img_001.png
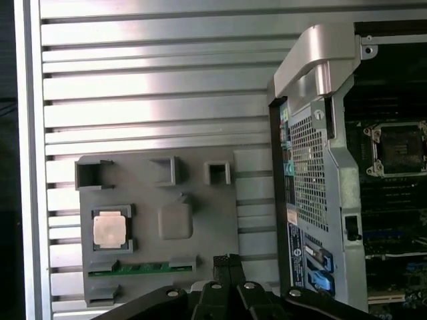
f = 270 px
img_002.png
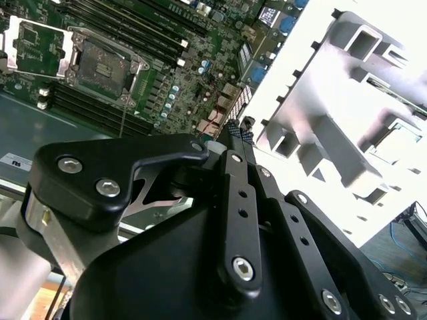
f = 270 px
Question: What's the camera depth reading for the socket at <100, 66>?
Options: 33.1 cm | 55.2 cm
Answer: 33.1 cm

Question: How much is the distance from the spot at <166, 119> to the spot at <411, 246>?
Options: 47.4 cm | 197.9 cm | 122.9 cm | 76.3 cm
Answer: 197.9 cm

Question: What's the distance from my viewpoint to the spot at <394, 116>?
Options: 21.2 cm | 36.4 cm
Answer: 36.4 cm

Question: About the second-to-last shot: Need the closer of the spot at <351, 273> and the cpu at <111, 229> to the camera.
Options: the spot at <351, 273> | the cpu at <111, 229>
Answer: the spot at <351, 273>

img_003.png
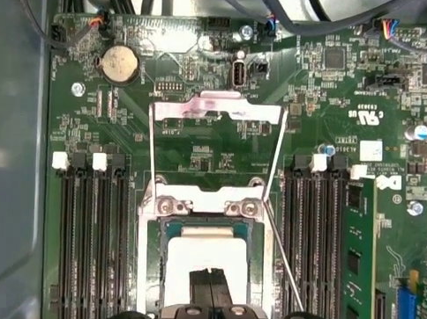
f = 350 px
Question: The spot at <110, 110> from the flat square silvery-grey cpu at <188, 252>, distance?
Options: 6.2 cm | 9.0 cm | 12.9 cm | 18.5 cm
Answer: 9.0 cm

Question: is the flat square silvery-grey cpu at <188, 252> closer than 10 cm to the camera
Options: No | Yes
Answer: No

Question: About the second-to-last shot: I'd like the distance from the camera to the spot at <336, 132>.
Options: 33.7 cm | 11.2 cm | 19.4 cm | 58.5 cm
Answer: 33.7 cm

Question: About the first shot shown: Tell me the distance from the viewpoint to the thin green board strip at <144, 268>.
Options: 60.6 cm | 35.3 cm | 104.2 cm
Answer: 35.3 cm

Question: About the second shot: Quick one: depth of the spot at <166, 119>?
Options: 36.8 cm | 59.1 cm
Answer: 36.8 cm

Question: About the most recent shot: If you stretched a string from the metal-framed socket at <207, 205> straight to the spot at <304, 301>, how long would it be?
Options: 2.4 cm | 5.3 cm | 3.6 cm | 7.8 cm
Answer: 7.8 cm

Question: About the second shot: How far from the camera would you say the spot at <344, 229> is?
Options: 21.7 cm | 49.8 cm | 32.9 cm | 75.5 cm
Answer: 49.8 cm

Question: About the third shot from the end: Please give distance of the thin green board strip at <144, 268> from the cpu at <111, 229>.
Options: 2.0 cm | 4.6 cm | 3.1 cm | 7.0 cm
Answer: 7.0 cm

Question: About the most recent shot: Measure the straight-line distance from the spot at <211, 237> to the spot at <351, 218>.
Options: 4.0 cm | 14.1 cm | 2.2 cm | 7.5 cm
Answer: 7.5 cm

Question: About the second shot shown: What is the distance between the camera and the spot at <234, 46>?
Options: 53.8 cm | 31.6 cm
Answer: 31.6 cm

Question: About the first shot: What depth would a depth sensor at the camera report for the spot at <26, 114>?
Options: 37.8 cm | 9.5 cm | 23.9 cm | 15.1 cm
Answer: 37.8 cm

